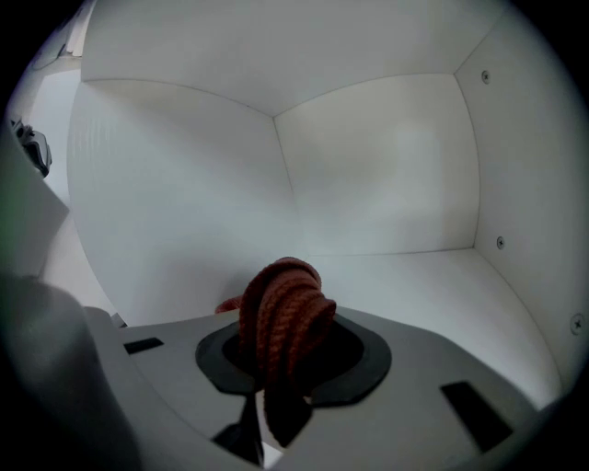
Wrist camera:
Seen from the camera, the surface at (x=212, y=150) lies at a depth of 0.134 m.
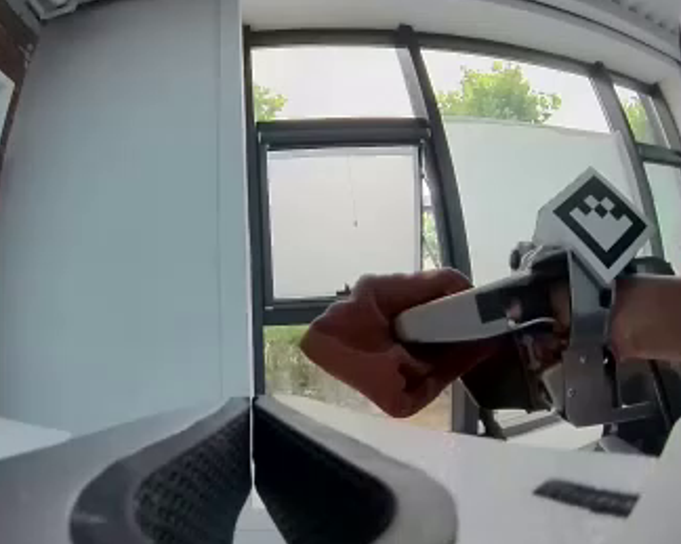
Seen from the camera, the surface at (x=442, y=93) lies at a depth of 1.650 m.
